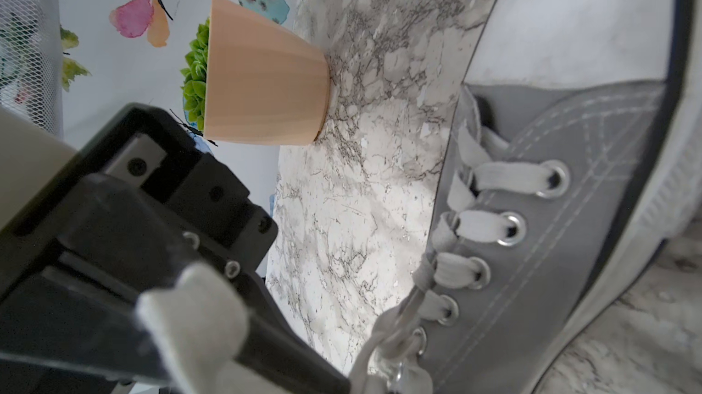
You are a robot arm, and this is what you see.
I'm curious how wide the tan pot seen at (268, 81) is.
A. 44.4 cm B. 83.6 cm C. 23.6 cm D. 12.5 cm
D
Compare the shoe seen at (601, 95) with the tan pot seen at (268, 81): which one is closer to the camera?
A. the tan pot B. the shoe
B
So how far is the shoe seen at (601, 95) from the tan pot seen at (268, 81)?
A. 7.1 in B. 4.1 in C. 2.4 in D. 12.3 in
D
